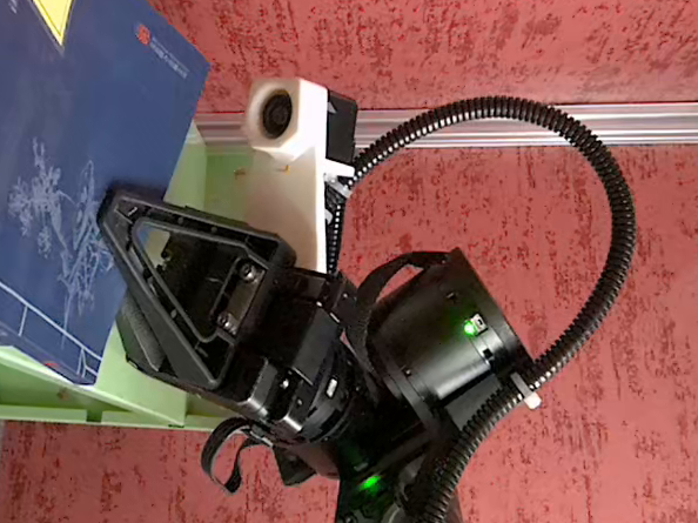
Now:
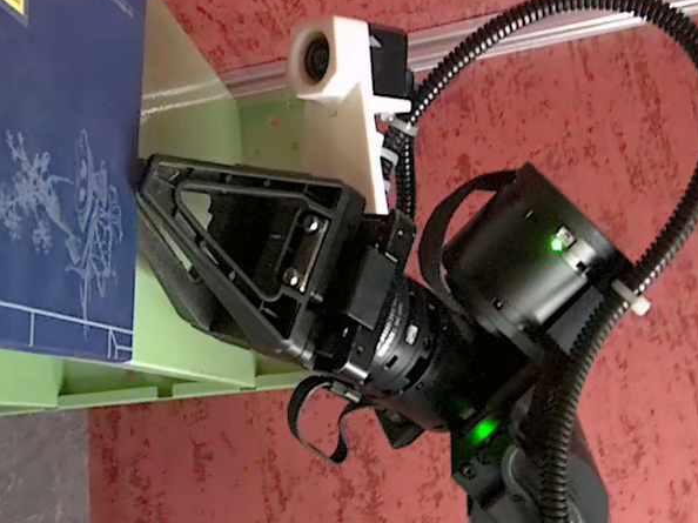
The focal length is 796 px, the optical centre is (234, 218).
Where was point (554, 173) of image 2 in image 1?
[485, 266]
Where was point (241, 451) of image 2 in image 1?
[151, 487]
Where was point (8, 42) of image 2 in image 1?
[47, 64]
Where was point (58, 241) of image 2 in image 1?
[55, 250]
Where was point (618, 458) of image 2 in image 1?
out of view
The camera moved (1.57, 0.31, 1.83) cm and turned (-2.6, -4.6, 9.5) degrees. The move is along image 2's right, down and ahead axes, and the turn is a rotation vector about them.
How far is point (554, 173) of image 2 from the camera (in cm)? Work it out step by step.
Match in image 1: (485, 266)
Lens distortion: small
Corrected for the turn = (485, 266) rotated by (2.6, 4.6, -9.5) degrees = (558, 182)
Disparity in y = 182 − 173 = 9 px, too small to triangulate
Estimated depth ≈ 85.9 cm
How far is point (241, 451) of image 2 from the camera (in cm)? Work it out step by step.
Match in image 1: (151, 487)
Lens distortion: small, but non-square pixels can throw off triangulation
Estimated depth ≈ 90.2 cm
